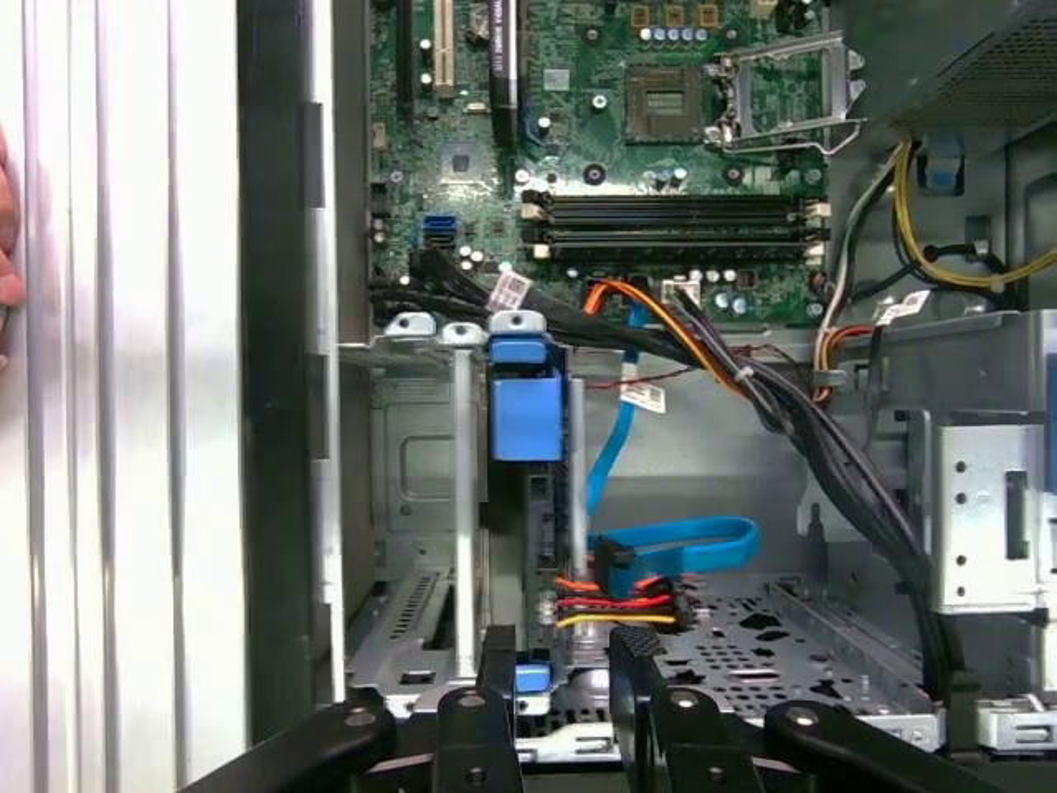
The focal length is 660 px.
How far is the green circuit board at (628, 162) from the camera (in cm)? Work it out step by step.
Actual size ≈ 24.4 cm
Edges: (372, 162), (823, 162)
Apparent size = 823 − 372 = 451 px
Depth = focal length × actual size ÷ apparent size = 660 × 24.4 ÷ 451 = 35.7 cm
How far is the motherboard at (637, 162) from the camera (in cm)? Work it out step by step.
Actual size ≈ 24.5 cm
Edges: (372, 162), (824, 162)
Apparent size = 824 − 372 = 452 px
Depth = focal length × actual size ÷ apparent size = 660 × 24.5 ÷ 452 = 35.8 cm
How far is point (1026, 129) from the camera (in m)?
0.334
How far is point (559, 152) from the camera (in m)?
0.352
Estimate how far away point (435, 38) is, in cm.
33.8
